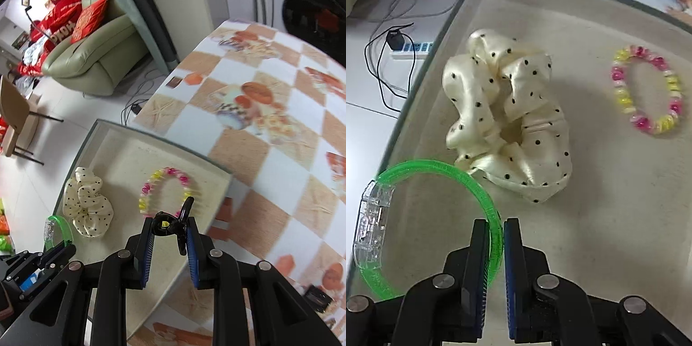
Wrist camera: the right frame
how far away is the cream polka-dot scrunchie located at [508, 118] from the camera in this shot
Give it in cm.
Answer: 14.6 cm
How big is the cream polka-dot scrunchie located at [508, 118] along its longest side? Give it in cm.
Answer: 8.6 cm
